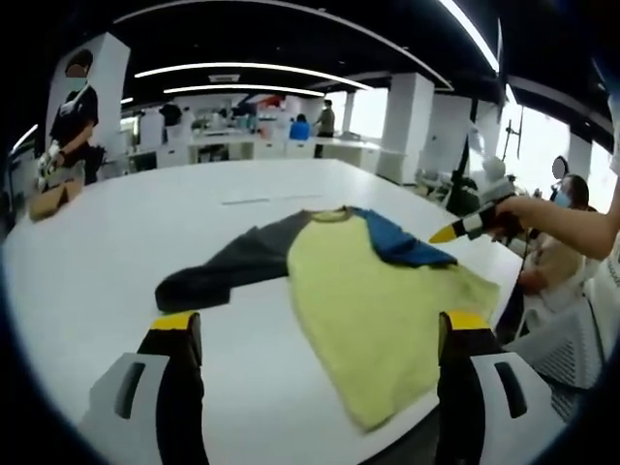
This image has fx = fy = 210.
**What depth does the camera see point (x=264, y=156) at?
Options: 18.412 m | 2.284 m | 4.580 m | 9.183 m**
2.284 m

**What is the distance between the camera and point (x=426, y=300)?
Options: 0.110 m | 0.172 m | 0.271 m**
0.271 m

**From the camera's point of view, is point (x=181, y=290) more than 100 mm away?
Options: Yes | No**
Yes

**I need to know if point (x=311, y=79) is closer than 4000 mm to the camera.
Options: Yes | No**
No

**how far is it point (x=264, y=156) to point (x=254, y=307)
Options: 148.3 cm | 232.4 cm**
232.4 cm

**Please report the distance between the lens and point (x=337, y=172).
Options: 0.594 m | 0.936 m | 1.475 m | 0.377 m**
0.936 m

